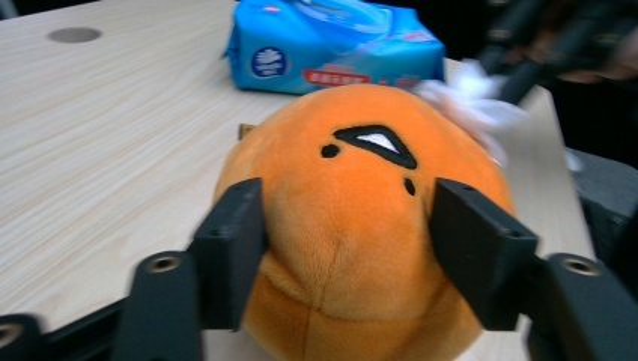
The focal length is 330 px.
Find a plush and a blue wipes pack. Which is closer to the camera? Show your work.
Plush: pixel (357, 300), depth ≈ 8.2 cm
Blue wipes pack: pixel (309, 45), depth ≈ 28.1 cm
Comparison: 8.2 < 28.1
Closer to the camera: plush
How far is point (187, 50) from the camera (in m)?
0.36
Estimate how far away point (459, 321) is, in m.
0.09
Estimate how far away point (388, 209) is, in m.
0.09
